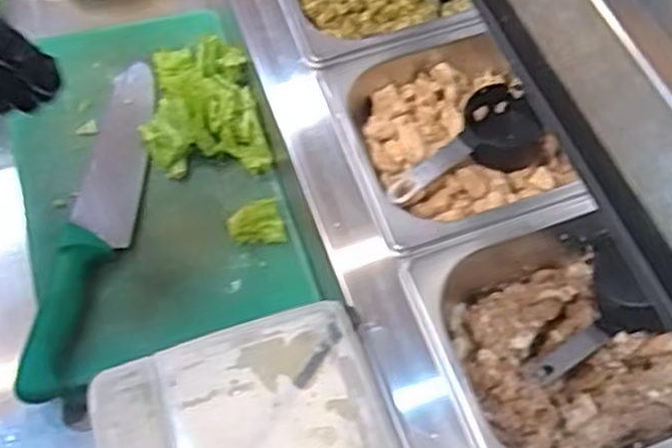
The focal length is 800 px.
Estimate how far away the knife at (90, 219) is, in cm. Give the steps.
Edge pixels: (152, 68), (42, 402)
Real size across the view ≈ 27.1 cm
Size in pixels = √((152 − 42)² + (402 − 68)²) = 352 px
Distance = focal length × real size / size in pixels = 800 × 27.1 / 352 = 61.6 cm
